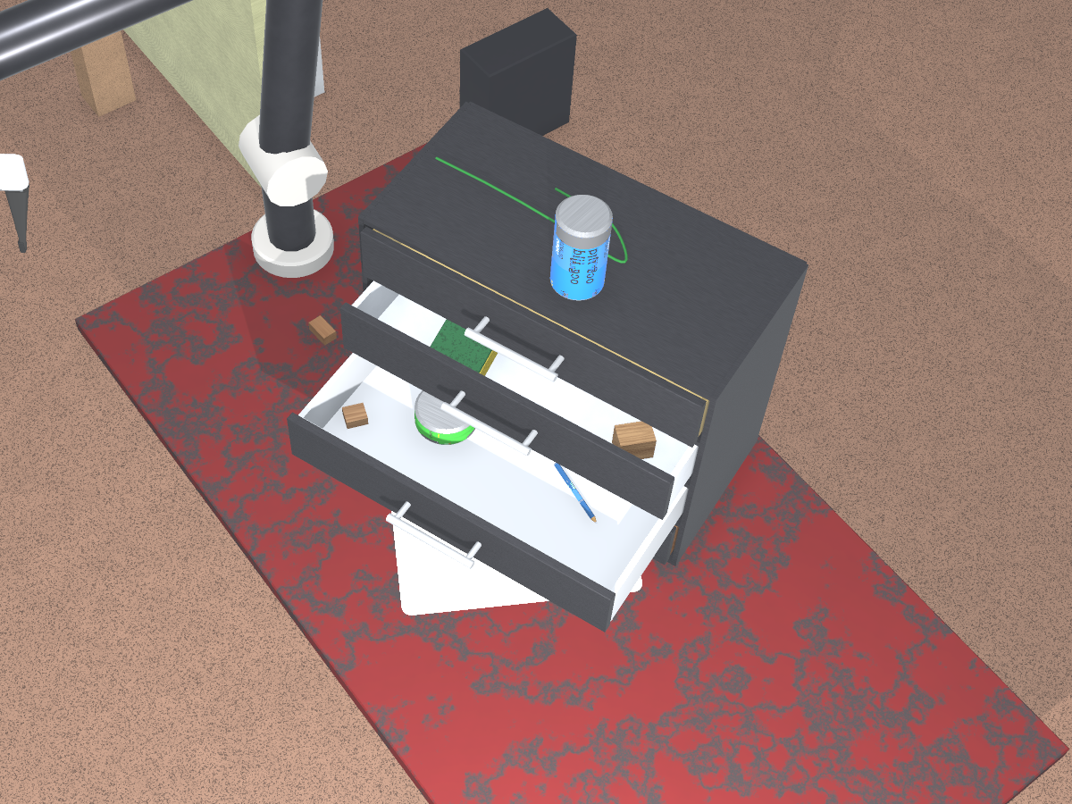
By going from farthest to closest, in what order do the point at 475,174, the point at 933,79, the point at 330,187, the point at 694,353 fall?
the point at 933,79 → the point at 330,187 → the point at 475,174 → the point at 694,353

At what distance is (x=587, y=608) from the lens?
191.4cm

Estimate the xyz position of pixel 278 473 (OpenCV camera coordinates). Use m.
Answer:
(-0.359, 0.100, 2.170)

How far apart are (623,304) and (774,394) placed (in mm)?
1642

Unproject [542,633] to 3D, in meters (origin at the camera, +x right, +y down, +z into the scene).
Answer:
(0.009, 0.305, 2.047)

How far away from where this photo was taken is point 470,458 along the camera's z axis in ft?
6.795

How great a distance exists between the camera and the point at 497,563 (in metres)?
1.961

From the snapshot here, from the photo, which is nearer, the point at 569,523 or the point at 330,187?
the point at 569,523

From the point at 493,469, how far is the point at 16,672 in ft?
4.550

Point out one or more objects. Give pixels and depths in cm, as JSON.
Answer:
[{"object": "can", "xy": [581, 247], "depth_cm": 178.5}]

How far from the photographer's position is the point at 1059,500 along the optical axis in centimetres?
332.8

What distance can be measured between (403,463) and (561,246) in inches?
16.66

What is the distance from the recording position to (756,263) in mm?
1917

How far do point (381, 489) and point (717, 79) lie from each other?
7.679 ft

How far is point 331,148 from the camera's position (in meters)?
3.820

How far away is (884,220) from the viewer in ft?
12.372

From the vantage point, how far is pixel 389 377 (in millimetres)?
2142

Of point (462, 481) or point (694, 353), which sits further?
point (462, 481)
